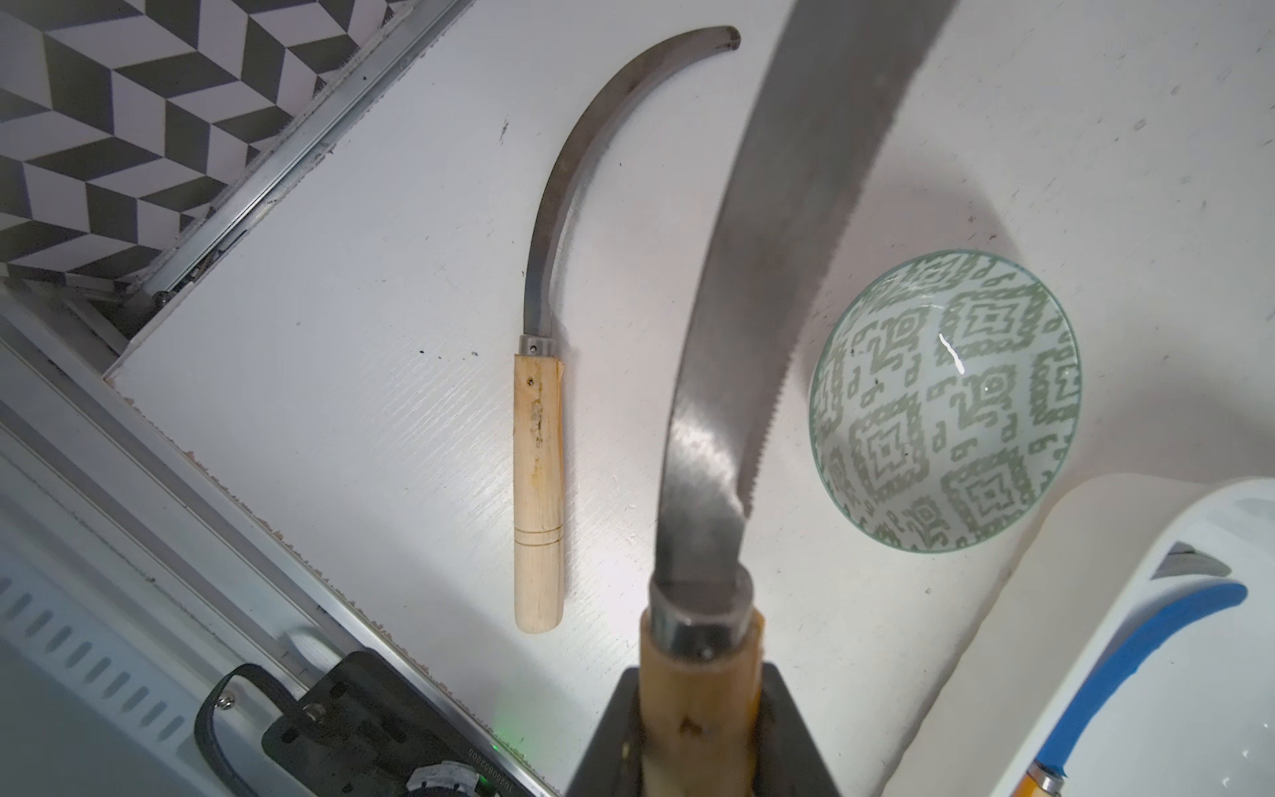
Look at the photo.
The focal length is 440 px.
Any idea how wide the wooden handle @ (538, 372) is in inches? Leave out the unit. 0.9
Longest visible extent of the wooden handle @ (538, 372) in inches? Leave out the unit. 5.1
Looking at this photo, what's the depth of the patterned bowl in inches? Leave out the unit. 8.9
